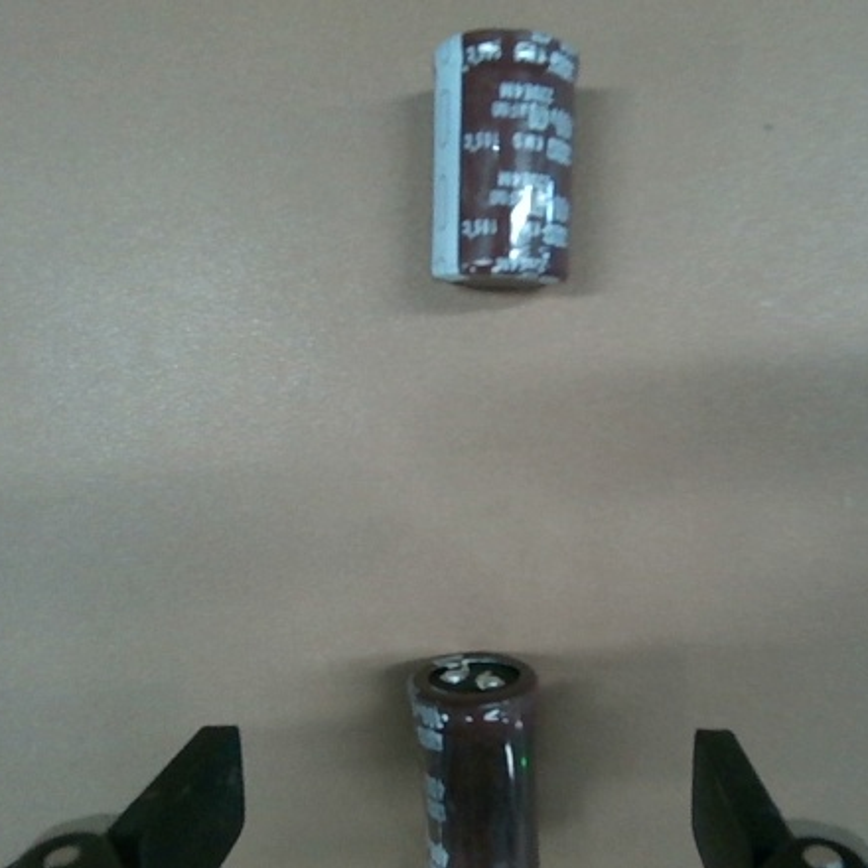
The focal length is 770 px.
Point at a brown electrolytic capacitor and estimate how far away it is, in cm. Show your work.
Location: (472, 699)
Edge pixels: (425, 801), (534, 798)
Span in the image = sqrt((534 - 425)**2 + (801 - 798)**2) = 109 px
True span ~ 2.4 cm
Depth = focal length * true span / span in the image = 770 * 2.4 / 109 = 17.0 cm
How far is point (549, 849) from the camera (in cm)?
20.0
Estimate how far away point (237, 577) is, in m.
0.189
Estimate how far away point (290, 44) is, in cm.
17.2
